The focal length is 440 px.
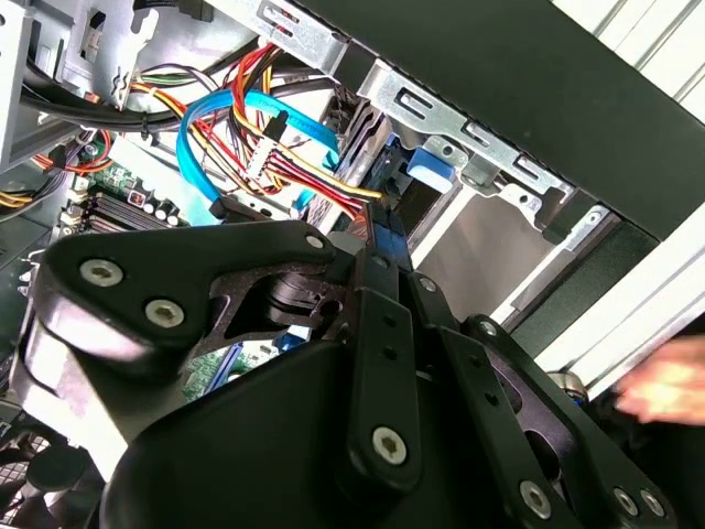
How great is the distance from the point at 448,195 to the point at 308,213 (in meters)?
0.099

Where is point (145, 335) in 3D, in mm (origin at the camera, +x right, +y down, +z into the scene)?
(-31, 11, 65)

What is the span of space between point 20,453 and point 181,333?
1.267ft

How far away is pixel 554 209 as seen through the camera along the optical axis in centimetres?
16.0

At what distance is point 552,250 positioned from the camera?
168 millimetres

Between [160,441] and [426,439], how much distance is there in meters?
0.045

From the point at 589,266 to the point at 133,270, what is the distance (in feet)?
0.511

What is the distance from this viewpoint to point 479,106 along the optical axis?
0.134 m

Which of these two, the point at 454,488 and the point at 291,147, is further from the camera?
the point at 291,147

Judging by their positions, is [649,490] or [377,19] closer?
[649,490]

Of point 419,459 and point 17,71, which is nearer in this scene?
point 419,459

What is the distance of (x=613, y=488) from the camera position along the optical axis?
0.082 metres

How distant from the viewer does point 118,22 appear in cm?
22.2

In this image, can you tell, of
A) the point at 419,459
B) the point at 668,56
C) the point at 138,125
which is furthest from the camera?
the point at 668,56

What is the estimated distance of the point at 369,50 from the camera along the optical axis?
0.128 m

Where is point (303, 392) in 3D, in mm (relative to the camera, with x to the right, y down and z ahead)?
(-8, 23, 76)

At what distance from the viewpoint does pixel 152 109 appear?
0.866ft

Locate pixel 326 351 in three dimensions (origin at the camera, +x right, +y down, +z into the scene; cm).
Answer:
(-0.5, 1.8, 8.8)

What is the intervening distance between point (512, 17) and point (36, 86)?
202 mm

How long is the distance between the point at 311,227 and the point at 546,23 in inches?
3.49

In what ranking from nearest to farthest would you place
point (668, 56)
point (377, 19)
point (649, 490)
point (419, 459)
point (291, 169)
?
point (419, 459)
point (649, 490)
point (377, 19)
point (291, 169)
point (668, 56)

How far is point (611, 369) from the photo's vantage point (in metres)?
0.432

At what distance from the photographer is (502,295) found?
18.4 centimetres
